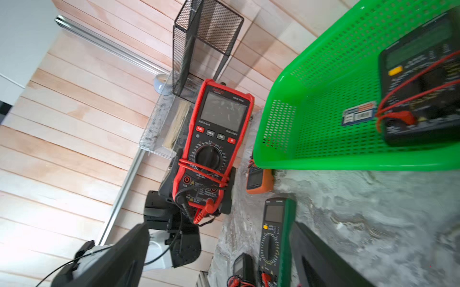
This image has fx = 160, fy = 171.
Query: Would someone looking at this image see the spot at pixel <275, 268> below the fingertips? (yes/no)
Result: Yes
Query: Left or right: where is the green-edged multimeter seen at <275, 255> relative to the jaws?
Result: Right
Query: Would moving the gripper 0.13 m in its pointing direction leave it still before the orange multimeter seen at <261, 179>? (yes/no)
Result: Yes
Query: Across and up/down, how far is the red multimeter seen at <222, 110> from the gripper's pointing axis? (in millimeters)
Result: 1 mm right, 27 mm up
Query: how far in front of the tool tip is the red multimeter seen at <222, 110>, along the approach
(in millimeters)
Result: 146 mm
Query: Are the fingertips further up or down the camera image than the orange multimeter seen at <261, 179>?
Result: Down
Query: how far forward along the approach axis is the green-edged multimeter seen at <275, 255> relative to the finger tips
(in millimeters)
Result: 139 mm
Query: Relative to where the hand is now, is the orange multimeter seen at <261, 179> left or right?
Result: Right
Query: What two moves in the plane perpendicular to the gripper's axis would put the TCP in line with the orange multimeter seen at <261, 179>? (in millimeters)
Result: 112 mm right, 207 mm down
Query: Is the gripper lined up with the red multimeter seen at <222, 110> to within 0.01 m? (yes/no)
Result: No
